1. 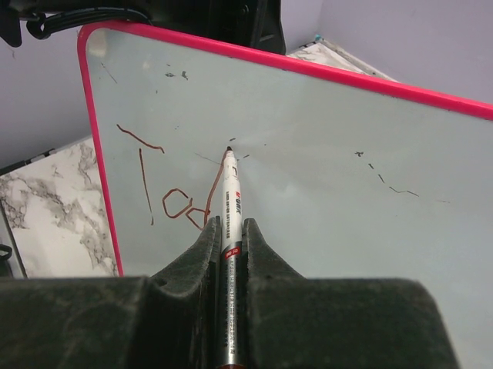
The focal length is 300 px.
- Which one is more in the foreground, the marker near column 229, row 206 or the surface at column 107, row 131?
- The marker near column 229, row 206 is closer.
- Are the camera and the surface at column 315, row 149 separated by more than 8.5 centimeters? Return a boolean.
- true
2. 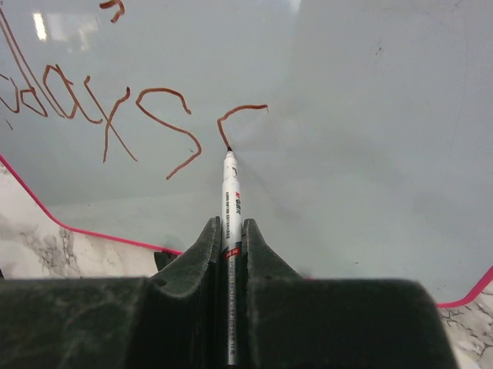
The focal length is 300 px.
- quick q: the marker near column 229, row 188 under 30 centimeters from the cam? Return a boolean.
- true
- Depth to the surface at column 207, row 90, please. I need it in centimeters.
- Around 16.6 centimeters.
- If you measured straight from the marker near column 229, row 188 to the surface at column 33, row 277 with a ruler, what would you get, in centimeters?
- They're about 32.2 centimeters apart.
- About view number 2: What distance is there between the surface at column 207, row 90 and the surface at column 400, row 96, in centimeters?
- Approximately 9.8 centimeters.
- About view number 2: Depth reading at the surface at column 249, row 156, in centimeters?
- Depth: 19.1 centimeters.
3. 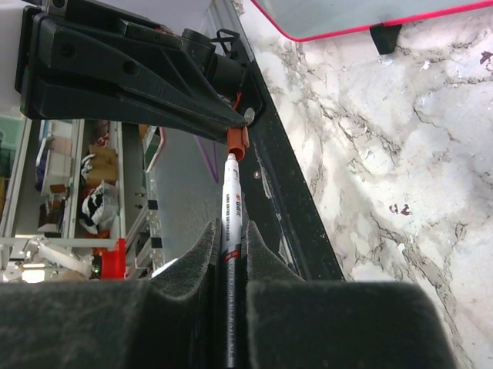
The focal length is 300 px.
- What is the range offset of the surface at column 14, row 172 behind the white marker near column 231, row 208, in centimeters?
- 186.8 centimeters farther.
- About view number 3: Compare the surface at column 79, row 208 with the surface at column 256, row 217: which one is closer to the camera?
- Should be the surface at column 256, row 217.
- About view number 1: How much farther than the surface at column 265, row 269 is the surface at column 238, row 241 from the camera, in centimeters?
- 3.8 centimeters more distance.
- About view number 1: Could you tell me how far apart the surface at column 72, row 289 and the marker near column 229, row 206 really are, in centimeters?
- Best guess: 11.3 centimeters.
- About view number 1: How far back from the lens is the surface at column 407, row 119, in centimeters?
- I'd estimate 14.8 centimeters.
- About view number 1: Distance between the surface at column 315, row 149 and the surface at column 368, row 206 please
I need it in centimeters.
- That's roughly 4.8 centimeters.
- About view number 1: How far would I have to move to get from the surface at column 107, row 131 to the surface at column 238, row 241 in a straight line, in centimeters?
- 15.0 centimeters
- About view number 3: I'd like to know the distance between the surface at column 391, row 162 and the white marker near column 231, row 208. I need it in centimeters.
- Looks like 20.4 centimeters.
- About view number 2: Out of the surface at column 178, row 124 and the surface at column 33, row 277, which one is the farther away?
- The surface at column 33, row 277 is deeper.
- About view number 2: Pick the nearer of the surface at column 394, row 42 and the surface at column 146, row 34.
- The surface at column 394, row 42.
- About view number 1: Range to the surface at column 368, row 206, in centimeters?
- That's 18.0 centimeters.
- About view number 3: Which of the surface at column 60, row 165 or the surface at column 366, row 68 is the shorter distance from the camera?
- It looks like the surface at column 366, row 68 is nearer.
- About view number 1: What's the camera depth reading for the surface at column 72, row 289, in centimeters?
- 3.4 centimeters from the camera.
